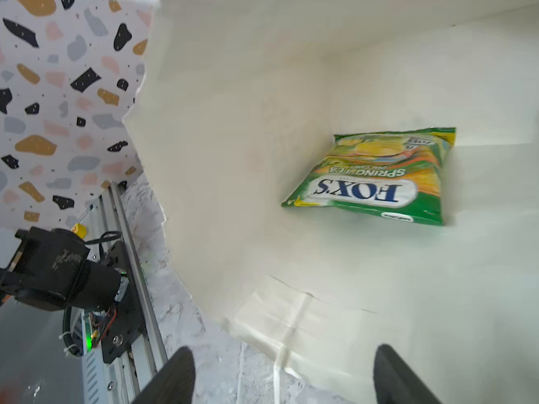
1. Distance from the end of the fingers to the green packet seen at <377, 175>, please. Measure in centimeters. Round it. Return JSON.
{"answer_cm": 18}
